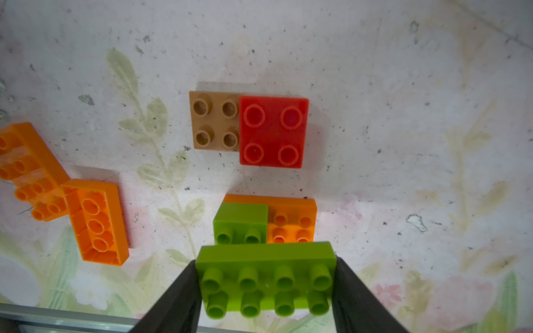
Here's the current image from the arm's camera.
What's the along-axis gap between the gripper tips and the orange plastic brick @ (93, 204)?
1.7 inches
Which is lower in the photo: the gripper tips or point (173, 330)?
Point (173, 330)
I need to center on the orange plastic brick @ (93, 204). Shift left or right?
Left
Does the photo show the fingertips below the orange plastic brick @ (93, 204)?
Yes
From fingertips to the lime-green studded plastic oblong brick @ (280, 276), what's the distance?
0.7 inches
